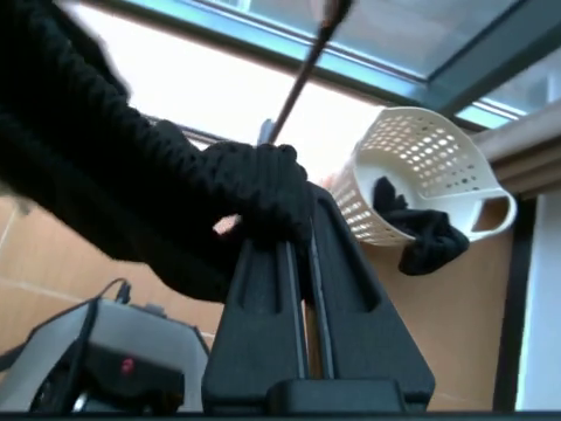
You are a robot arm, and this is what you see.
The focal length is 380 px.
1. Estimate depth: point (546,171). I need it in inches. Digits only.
45.9
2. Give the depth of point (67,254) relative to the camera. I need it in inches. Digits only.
42.8
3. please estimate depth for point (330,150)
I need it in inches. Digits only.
53.7
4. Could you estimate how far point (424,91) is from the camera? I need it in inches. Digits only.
55.2
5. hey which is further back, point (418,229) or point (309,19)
point (309,19)
